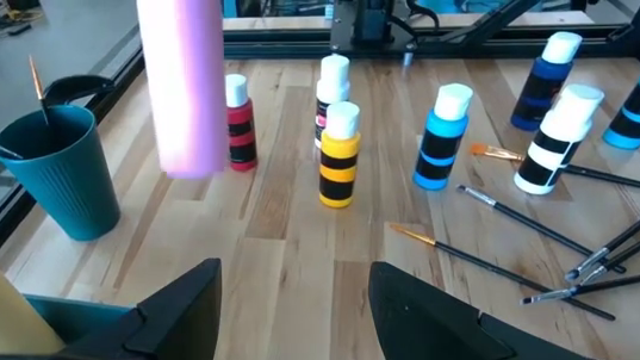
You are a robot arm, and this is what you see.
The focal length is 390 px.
**Question:** Which of the tall pink squeeze bottle seen at (181, 23) and the teal cup seen at (60, 171) is closer to the fingertips of the robot arm?
**Answer:** tall pink squeeze bottle

**Question:** left or right for the yellow bottle seen at (340, 147)
**Answer:** right

**Question:** How far ahead of your fingertips is the yellow bottle seen at (340, 147), counting only the way the gripper faces in m?
**Answer:** 0.232

